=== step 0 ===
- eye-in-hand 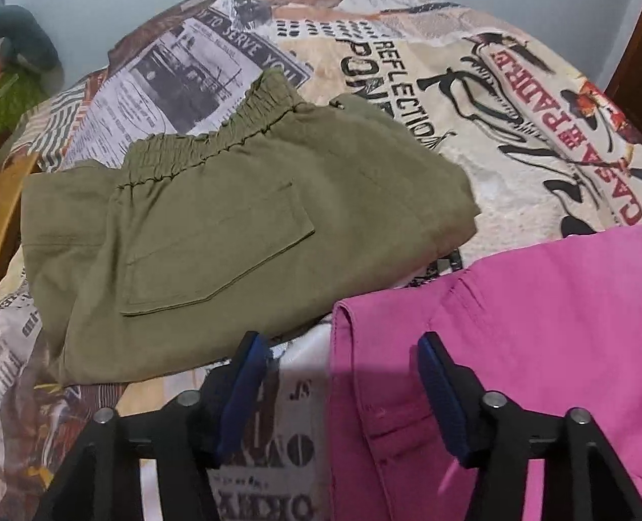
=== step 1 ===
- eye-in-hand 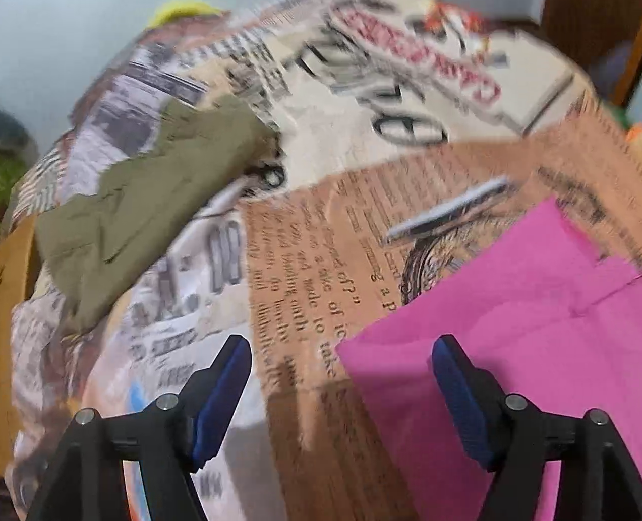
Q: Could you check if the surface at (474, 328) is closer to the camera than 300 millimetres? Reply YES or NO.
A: YES.
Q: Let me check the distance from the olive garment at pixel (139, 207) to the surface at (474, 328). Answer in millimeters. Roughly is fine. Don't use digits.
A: Two hundred ninety-four millimetres.
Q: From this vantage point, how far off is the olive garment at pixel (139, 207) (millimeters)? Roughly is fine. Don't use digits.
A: Two hundred sixty-one millimetres.
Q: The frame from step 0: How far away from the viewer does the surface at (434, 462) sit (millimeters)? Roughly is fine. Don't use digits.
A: Ninety-nine millimetres.
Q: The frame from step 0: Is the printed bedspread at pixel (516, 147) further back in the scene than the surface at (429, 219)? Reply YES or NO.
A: YES.
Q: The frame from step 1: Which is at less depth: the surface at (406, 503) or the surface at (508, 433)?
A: The surface at (508, 433).
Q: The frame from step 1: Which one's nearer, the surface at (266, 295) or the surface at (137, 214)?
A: The surface at (266, 295).
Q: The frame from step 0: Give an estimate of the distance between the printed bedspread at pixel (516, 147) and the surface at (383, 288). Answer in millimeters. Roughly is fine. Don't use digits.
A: One hundred eighty-seven millimetres.
